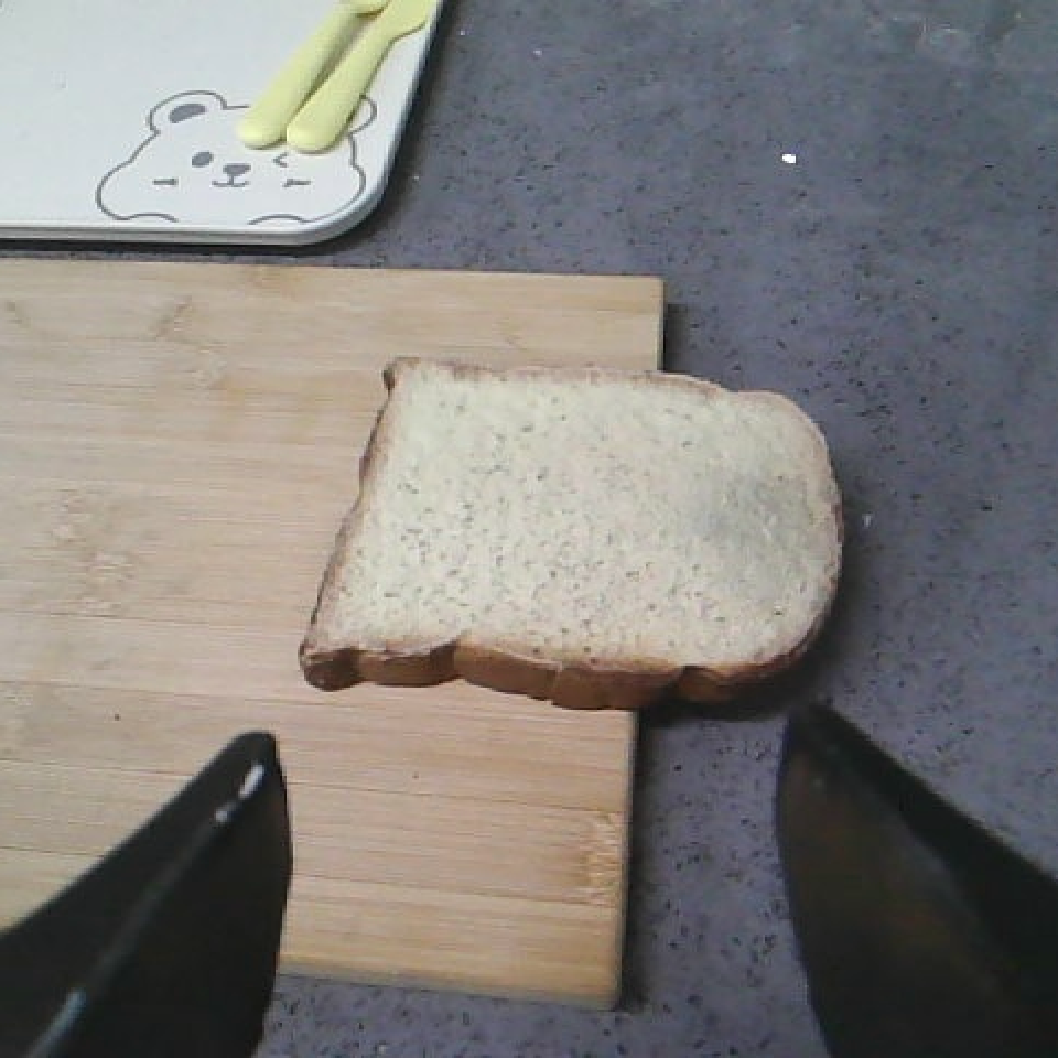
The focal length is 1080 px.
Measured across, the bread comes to 5 in.
